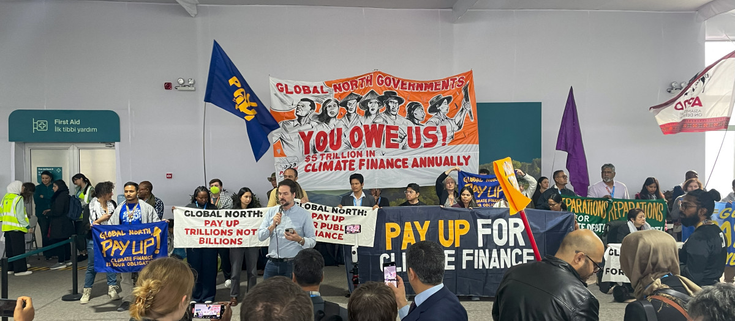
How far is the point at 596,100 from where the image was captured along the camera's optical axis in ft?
37.7

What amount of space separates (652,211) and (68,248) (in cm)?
1042

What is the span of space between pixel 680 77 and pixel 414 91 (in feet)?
21.6

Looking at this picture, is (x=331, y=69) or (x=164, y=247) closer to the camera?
(x=164, y=247)

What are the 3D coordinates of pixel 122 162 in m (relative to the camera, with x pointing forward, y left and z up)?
(10.56, 5.16, -0.04)

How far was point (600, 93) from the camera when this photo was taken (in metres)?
11.5

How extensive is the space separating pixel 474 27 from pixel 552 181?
12.9ft

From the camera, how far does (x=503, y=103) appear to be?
11180 millimetres

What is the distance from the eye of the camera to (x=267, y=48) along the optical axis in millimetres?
10758

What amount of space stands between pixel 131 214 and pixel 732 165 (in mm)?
13922

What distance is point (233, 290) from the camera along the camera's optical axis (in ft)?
22.5

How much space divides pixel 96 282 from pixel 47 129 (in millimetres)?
4249

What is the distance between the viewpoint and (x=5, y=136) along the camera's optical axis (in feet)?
34.0

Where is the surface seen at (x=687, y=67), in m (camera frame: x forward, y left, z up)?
(11.68, -7.46, 2.17)

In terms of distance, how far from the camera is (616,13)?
1160 cm

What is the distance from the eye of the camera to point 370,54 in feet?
36.1

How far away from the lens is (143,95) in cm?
1055

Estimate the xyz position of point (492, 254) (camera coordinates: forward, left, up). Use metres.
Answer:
(6.57, -1.63, -1.23)

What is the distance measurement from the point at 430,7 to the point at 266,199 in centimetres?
557

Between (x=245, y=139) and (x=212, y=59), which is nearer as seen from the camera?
(x=212, y=59)

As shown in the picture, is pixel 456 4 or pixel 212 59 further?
pixel 456 4
